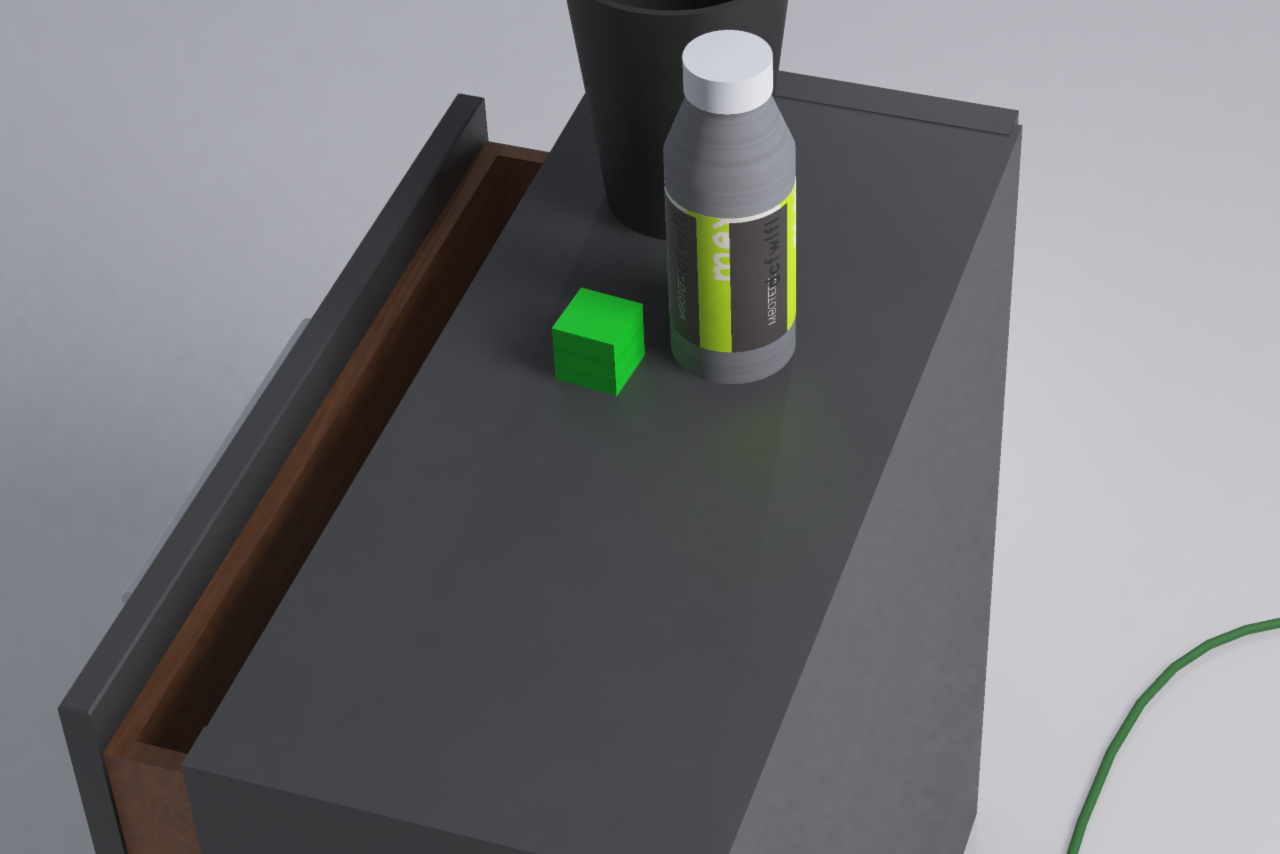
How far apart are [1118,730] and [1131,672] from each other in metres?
0.04

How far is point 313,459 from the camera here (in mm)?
1052

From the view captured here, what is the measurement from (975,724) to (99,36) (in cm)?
89.4

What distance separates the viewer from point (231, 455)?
1.02 meters

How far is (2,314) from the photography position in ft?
5.62

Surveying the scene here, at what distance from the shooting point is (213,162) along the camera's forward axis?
1819 mm

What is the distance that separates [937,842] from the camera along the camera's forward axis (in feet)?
4.21

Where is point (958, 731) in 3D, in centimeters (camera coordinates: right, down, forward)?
(14.4, 13.8, 128.0)

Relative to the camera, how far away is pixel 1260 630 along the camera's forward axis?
4.855 feet

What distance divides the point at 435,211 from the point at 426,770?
33.0 cm

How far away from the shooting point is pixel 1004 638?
4.876 feet

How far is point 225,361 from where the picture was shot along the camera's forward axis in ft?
5.49

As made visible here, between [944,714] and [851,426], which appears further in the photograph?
[944,714]

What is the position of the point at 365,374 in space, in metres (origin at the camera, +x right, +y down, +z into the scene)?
(-0.105, -0.020, 1.086)

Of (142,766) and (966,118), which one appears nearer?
(142,766)

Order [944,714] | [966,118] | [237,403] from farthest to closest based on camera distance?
1. [237,403]
2. [944,714]
3. [966,118]

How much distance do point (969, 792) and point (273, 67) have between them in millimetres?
790
